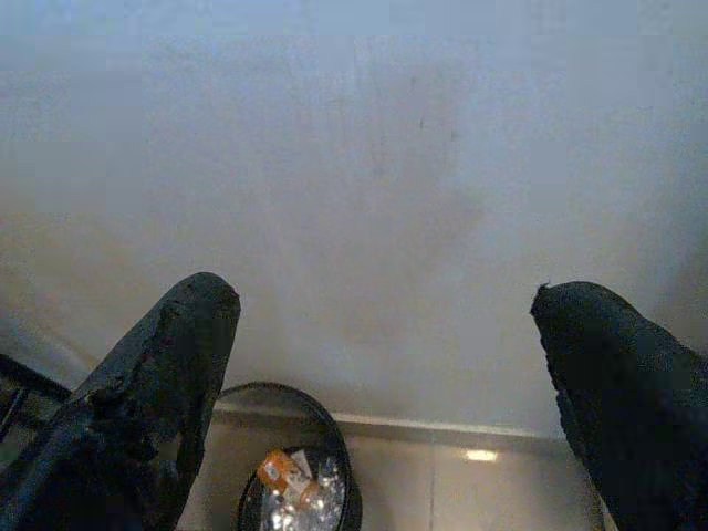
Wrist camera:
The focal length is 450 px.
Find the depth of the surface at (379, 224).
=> 34.1 centimetres
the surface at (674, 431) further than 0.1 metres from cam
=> no
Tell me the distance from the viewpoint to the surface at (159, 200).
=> 35.4 centimetres
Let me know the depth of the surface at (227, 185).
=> 33.0 centimetres
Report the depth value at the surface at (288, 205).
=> 33.9 centimetres
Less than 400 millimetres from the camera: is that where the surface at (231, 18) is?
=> yes
